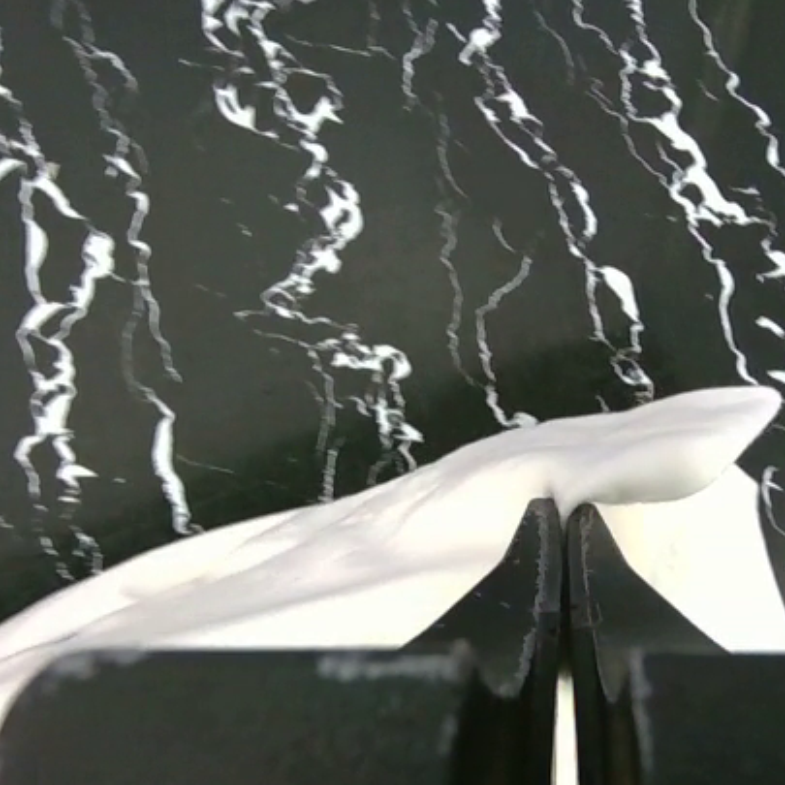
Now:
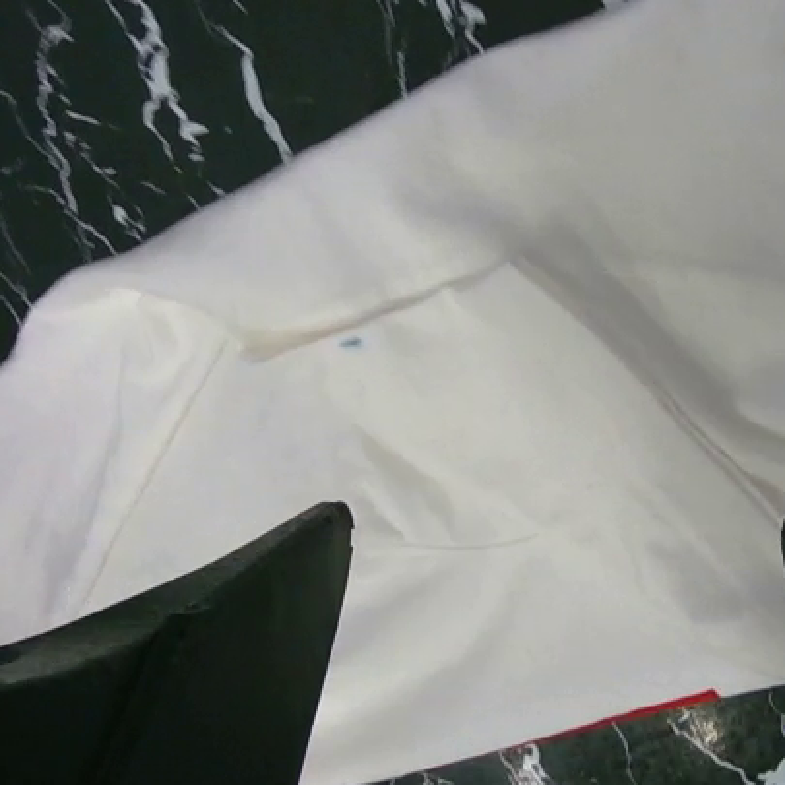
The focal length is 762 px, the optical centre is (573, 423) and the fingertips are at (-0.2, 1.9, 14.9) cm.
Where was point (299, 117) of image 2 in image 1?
[209, 488]
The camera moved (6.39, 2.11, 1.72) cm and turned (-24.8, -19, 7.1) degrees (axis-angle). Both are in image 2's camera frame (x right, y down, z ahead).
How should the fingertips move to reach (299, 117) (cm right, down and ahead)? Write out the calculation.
Match in image 1: (209, 488)
Lens distortion: small
Without the rotation = (209, 488) rotated by (24.8, 19, -7.1) degrees = (469, 183)
Disparity in x = 469 - 299 = 170 px
Pixels from centre = 469 - 573 = -104 px
Depth = (focal length * move right - pixels from centre * move ahead) / disparity = (762 * 6.39 - (-104) * 1.72) / 170 = (4869.18 - (-178.88)) / 170 = 5048.06 / 170 = 29.7 cm
Right of the camera = (x - centre x) * depth / focal length = (299 - 573) * 29.7 / 762 = -10.7 cm
Down from the camera = (y - centre y) * depth / focal length = (117 - 423) * 29.7 / 762 = -11.9 cm
From the fingertips = (right, down, depth) - fingertips = (-10.7, -11.9, 29.7) - (-0.2, 1.9, 14.9) = (-10.5, -13.8, 14.8) cm
Between the fingers? no
